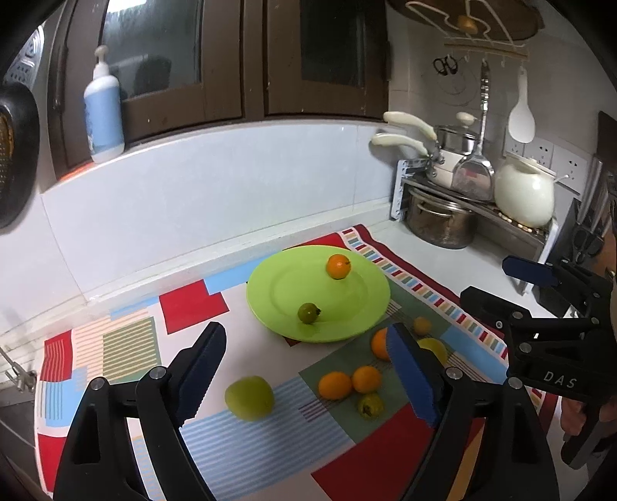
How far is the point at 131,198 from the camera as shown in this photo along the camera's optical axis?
10.70 inches

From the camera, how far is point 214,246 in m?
0.39

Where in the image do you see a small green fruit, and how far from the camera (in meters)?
(307, 312), 0.307 meters

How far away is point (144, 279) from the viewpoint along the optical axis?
13.21 inches

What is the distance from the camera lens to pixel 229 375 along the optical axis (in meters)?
0.25

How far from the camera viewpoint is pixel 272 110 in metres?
0.38

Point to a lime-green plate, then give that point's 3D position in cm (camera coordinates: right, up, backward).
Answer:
(347, 305), at (6.2, -6.5, -34.7)

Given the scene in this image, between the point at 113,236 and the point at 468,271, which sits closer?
the point at 113,236

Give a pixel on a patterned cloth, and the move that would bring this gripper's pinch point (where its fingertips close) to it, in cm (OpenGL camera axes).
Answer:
(201, 305), offset (-16.7, -3.5, -21.8)

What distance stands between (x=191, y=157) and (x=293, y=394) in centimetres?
34.6

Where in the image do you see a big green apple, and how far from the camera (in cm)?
(250, 398), 19.1 cm

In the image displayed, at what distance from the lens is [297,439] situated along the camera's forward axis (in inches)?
7.52

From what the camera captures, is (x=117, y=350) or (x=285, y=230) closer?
(x=117, y=350)

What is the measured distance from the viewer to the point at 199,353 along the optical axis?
85 mm

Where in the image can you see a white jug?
[525, 193]

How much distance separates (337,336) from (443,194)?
0.39 m

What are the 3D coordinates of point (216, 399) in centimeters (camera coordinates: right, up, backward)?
(-10.2, -15.8, -22.6)

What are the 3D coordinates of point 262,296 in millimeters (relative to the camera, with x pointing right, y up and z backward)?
(-65, -53, -349)

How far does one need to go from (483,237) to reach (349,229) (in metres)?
0.42

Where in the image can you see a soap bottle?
[103,112]

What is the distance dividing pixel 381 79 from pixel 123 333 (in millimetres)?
792

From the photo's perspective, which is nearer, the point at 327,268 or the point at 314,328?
the point at 314,328

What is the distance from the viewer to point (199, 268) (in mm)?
378
